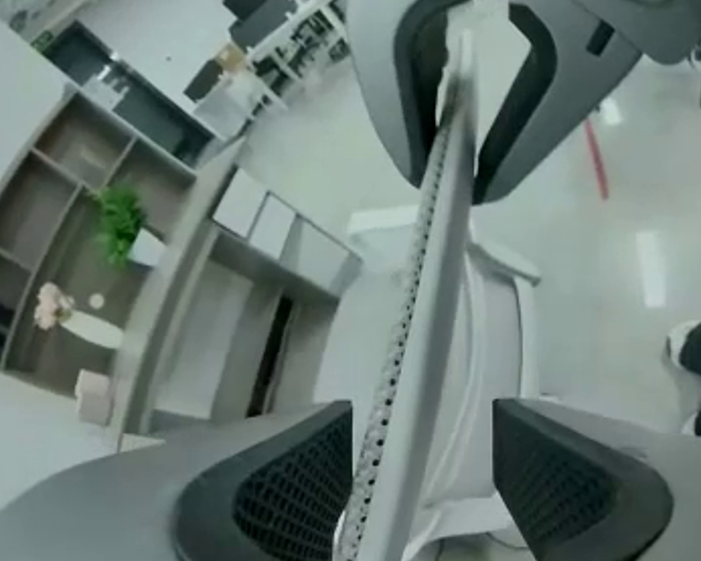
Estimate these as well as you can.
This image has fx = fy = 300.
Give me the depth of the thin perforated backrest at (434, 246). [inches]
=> 4.3 inches
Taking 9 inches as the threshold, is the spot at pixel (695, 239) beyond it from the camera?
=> yes
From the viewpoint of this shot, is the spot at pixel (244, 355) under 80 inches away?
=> yes
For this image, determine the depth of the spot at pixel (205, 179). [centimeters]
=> 103.2 centimeters
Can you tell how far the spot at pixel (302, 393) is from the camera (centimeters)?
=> 128.1 centimeters
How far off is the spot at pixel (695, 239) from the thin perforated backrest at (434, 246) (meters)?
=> 1.012 meters
